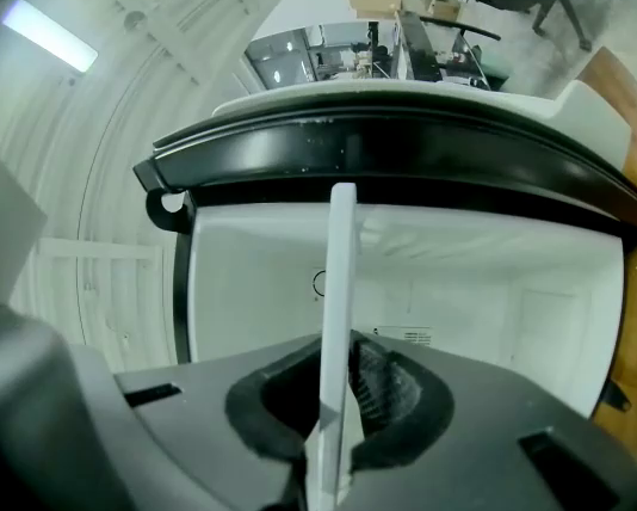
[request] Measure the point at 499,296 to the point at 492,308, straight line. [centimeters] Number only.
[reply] 2.8
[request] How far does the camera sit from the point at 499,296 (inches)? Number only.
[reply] 9.8
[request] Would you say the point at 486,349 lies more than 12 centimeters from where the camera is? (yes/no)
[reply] yes
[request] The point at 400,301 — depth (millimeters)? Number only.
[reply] 292
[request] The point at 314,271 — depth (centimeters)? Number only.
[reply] 32.4
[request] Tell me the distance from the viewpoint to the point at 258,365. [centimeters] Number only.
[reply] 7.0
